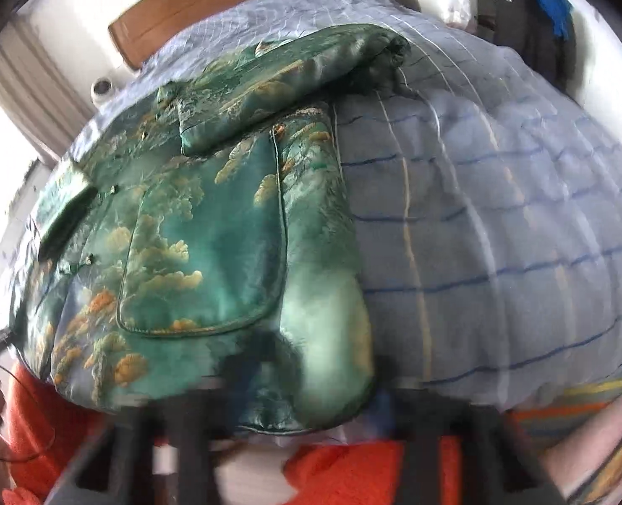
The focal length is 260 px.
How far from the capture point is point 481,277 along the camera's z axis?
123mm

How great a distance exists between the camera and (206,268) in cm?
13.8

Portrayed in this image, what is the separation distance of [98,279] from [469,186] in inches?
11.95

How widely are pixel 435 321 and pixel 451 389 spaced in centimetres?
3.7

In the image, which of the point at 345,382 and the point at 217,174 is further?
the point at 217,174

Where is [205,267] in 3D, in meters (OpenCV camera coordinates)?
(-0.061, 0.008, 0.139)

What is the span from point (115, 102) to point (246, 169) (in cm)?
114.9

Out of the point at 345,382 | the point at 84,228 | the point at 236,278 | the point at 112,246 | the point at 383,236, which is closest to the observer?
the point at 345,382

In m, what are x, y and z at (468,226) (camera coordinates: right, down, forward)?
(0.100, -0.018, 0.142)

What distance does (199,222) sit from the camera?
0.523 ft

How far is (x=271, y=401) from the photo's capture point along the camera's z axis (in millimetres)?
90

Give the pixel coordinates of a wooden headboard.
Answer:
(185, 16)

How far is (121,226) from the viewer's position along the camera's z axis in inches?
7.56

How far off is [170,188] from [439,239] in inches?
8.28

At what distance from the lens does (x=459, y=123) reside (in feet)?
0.597

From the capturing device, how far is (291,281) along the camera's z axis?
11.8cm

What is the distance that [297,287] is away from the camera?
0.115 m

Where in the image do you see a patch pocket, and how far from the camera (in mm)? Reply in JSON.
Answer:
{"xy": [205, 264], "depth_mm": 140}

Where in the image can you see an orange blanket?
[365,482]

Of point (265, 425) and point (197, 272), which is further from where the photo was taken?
point (197, 272)
